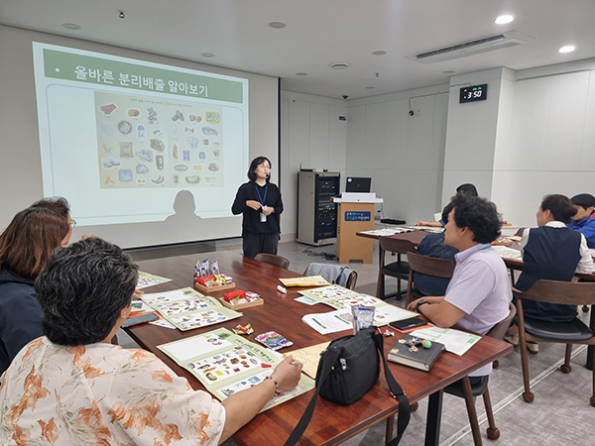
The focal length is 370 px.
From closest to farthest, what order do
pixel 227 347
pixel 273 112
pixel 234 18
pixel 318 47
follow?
pixel 227 347 → pixel 234 18 → pixel 318 47 → pixel 273 112

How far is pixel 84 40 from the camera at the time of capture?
4.41m

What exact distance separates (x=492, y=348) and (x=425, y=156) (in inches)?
242

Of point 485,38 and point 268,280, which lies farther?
point 485,38

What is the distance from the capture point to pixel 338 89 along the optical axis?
731 centimetres

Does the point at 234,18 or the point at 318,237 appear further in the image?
the point at 318,237

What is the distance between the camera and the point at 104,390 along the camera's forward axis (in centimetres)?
83

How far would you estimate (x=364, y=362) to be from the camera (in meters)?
1.14

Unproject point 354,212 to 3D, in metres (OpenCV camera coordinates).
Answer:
(0.90, -0.16, 5.88)

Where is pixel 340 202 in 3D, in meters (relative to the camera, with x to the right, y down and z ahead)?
(0.68, -0.32, 5.88)

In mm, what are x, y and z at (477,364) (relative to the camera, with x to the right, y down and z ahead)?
(655, 514, 1360)

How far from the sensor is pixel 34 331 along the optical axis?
4.39 ft

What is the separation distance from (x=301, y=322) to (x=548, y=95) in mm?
5825

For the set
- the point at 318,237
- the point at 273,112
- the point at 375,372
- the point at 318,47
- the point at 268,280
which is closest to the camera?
the point at 375,372

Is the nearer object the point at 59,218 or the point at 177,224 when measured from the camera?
the point at 59,218

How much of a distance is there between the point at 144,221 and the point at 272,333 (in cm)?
405

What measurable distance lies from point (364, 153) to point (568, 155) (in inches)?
147

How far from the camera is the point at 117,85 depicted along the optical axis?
181 inches

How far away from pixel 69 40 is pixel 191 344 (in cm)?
444

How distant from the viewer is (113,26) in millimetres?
3988

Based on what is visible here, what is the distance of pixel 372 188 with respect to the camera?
26.8 feet

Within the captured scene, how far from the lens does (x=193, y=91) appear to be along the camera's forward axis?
17.1 ft

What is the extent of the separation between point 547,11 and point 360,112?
4681 millimetres
